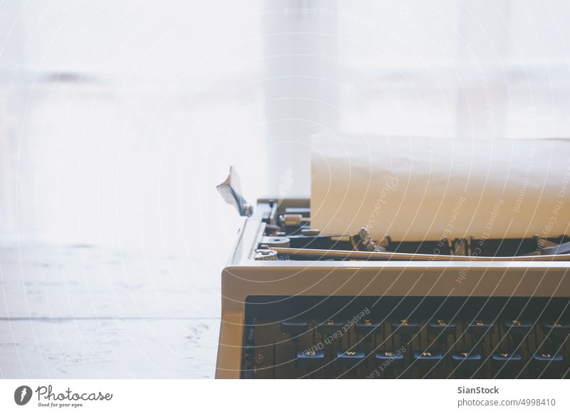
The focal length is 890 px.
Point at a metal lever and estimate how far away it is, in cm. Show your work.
Position in the image: (234, 193)
Edges: (229, 167), (244, 215)
Apparent size = √((244 - 229)² + (215 - 167)²) = 50 px
True size ≈ 3.0 cm
Depth = focal length × true size / apparent size = 890 × 3.0 / 50 = 53.4 cm
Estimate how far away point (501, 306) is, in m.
0.42
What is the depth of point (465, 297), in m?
0.42
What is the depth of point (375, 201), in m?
0.51
